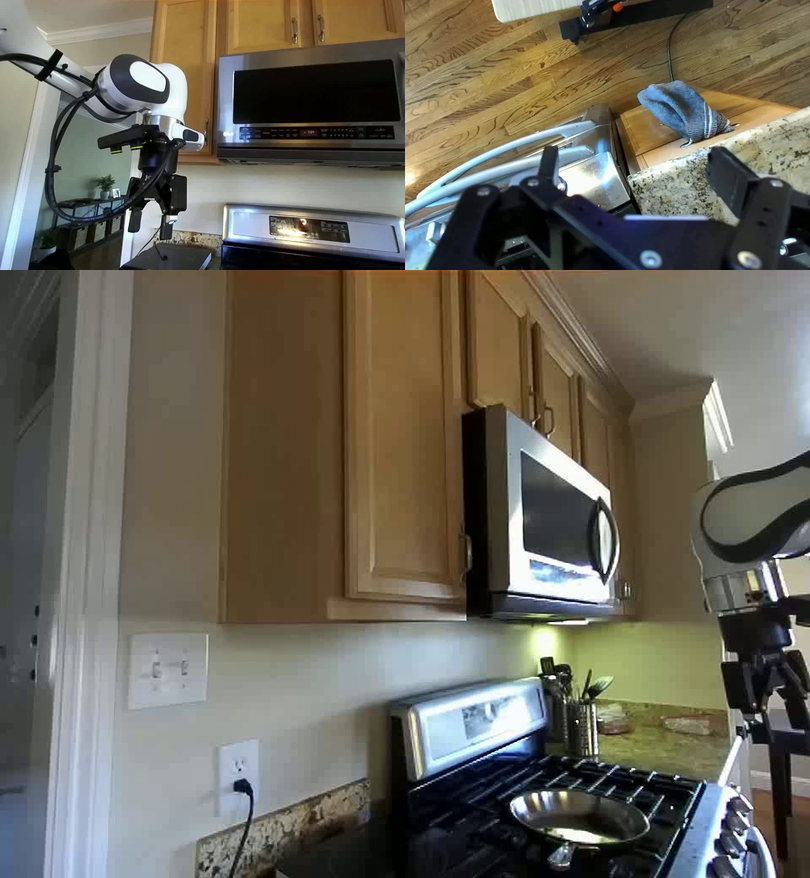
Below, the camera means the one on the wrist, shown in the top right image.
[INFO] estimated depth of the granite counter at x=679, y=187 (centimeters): 50.4
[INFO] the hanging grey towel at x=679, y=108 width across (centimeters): 10.3
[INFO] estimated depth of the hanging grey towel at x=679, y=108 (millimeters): 651
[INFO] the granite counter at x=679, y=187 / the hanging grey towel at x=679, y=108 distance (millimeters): 222
